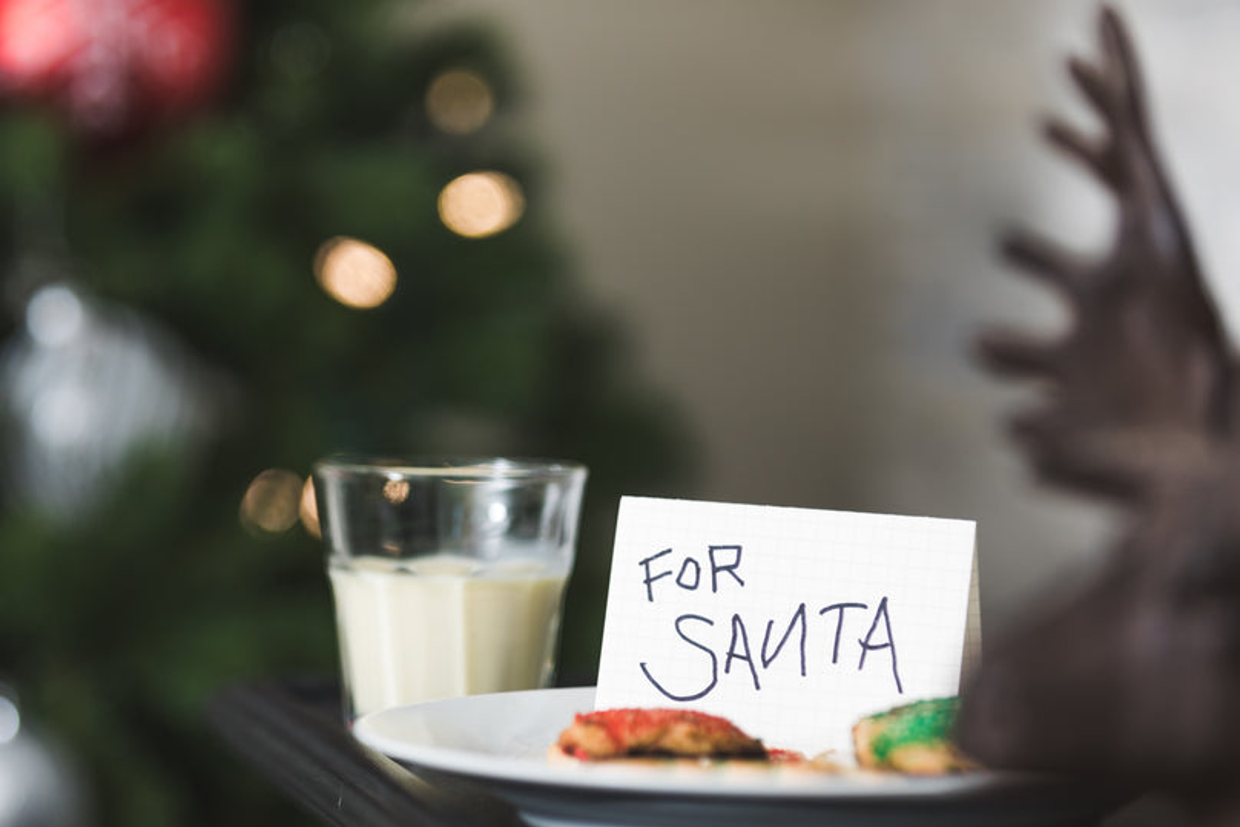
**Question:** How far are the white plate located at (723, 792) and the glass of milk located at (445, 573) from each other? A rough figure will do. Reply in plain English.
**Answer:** It comes to 282 mm.

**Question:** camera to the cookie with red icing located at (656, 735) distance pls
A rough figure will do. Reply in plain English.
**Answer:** I'd say 742 mm.

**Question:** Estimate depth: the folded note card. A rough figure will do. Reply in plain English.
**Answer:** 792 mm or so.

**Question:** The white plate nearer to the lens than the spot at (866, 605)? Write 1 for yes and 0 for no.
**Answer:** 1

